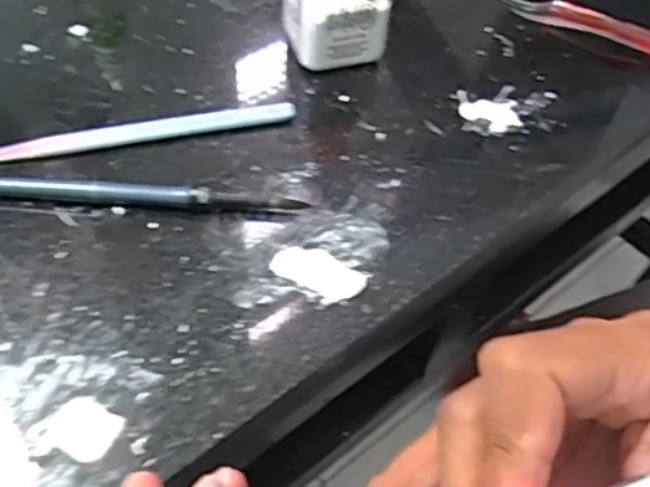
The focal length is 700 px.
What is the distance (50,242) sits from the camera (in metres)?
0.264

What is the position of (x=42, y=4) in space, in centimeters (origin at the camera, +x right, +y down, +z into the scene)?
(-14.3, -12.1, 34.6)

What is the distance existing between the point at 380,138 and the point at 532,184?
0.218 ft

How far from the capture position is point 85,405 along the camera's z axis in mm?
228

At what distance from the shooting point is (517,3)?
1.297 feet

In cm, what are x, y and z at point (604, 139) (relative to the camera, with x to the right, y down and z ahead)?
(12.4, -4.6, 31.8)

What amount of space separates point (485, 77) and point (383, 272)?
0.410ft

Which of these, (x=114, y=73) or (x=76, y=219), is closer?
(x=76, y=219)

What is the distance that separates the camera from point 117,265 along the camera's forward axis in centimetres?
26.0

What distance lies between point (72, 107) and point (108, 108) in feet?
0.053

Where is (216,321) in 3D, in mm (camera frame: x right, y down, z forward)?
(-39, 28, 250)

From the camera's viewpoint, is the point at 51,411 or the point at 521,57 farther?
the point at 521,57

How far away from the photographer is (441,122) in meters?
0.316

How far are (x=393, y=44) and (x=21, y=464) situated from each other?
9.68 inches

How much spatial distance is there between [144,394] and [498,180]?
16.6cm

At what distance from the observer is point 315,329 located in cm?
25.2

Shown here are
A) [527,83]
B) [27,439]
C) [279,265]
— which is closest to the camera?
[27,439]

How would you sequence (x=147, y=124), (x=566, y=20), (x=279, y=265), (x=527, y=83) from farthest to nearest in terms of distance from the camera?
(x=566, y=20) → (x=527, y=83) → (x=147, y=124) → (x=279, y=265)

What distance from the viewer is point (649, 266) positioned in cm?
105.0

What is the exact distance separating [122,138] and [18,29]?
3.83 inches

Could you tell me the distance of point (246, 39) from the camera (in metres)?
0.342

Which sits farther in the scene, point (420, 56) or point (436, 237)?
point (420, 56)

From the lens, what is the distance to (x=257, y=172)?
0.292 meters
